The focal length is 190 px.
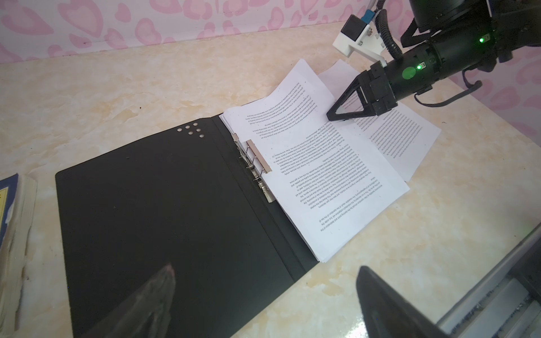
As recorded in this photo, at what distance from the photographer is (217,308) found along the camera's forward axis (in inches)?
8.79

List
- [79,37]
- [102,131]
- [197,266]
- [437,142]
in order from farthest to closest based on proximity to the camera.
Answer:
1. [79,37]
2. [437,142]
3. [102,131]
4. [197,266]

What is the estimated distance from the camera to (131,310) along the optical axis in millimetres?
67

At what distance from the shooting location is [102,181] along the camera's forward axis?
0.29m

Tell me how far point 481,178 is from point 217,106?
0.55 meters

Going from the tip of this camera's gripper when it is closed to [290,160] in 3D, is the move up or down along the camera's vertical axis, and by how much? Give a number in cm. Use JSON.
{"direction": "up", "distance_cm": 6.5}

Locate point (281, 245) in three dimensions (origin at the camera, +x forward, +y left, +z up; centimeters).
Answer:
(26.8, -2.5, -10.2)

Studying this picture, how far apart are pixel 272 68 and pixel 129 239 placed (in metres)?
0.45

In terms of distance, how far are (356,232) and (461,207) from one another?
215 millimetres

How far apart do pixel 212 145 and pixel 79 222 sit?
0.21 m

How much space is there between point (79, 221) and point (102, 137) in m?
0.14

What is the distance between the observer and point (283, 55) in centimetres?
52.2

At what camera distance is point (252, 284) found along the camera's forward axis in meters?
0.24

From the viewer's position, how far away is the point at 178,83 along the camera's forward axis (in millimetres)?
419

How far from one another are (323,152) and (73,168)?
411 millimetres

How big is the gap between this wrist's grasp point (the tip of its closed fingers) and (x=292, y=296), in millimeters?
182

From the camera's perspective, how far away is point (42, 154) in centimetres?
30.3

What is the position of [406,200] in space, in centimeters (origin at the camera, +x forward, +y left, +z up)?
(33.1, -24.9, -5.2)

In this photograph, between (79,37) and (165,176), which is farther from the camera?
(79,37)

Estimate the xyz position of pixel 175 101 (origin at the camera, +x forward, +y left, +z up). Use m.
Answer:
(0.392, 0.183, 0.129)

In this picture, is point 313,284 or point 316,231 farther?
point 316,231

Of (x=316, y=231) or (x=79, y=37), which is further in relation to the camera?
(x=79, y=37)

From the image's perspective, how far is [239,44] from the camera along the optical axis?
0.53m

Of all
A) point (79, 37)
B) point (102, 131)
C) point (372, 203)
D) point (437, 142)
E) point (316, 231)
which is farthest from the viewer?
point (79, 37)

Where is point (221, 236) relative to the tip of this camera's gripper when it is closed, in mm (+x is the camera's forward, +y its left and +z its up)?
(169, 58, -38)

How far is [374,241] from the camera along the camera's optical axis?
0.946 ft

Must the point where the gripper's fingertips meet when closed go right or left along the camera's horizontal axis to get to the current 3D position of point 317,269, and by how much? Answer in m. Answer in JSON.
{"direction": "right", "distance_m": 0.073}
